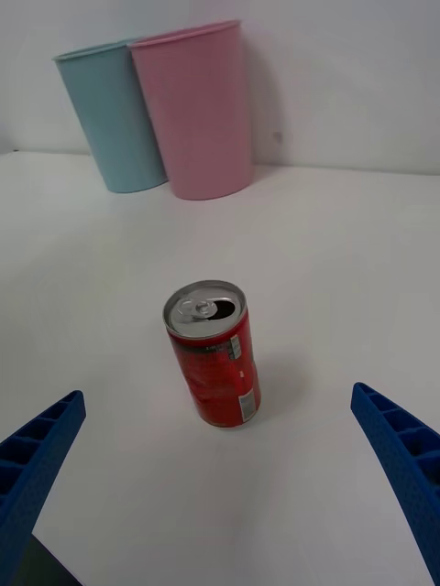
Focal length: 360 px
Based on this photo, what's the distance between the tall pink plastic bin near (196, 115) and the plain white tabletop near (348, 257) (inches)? 11.5
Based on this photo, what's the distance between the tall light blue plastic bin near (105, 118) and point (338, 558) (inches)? 24.7
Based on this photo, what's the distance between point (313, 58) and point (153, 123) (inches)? 9.9
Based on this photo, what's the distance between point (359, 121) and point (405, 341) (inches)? 15.2
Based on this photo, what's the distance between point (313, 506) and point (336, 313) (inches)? 6.9
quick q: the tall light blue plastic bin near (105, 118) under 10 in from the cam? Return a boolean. false
